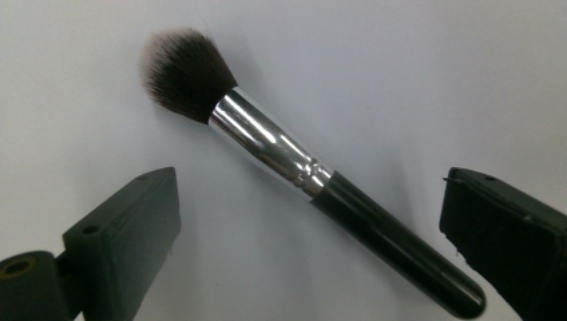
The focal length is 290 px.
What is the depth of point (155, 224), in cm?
7.8
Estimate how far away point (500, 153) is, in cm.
12.0
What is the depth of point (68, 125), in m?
0.13
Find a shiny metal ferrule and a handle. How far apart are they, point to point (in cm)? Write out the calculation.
Shiny metal ferrule: pixel (238, 122), depth ≈ 10.7 cm
Handle: pixel (341, 199), depth ≈ 11.0 cm
Difference in the image plane ≈ 4.8 cm
Depth difference = 11.0 - 10.7 = 0.3 cm
Distance = √(difference in the image plane² + depth difference²) = √(4.8² + 0.3²) = 4.8 cm
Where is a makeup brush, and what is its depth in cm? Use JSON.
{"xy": [190, 82], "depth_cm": 10.1}
